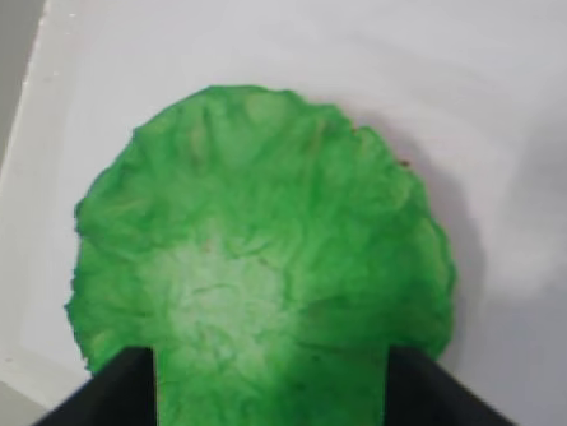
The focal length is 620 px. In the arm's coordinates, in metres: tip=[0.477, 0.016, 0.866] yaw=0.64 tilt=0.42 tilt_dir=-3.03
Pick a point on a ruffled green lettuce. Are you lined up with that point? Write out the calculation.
Ruffled green lettuce: pixel (263, 244)
Going straight down, the gripper lands at: (342, 315)
Gap right in the picture ≈ -0.025 m
Gap up in the picture ≈ 0.019 m
Picture right, in the arm's axes = (cos(yaw), sin(yaw)) = (cos(0.64), sin(0.64)) = (0.802, 0.597)
Picture up, in the arm's axes = (-sin(yaw), cos(yaw)) = (-0.597, 0.802)
Move = gap right * picture right + gap up * picture up = -0.025 * (0.802, 0.597) + 0.019 * (-0.597, 0.802) = (-0.031, 0.000) m
New position = tip + move = (0.477, 0.016) + (-0.031, 0.000) = (0.446, 0.016) m
Length of the move = sqrt((-0.031)^2 + 0.000^2) = 0.031 m
Lined up (within 0.02 m)? 0.031 >= 0.02, so no
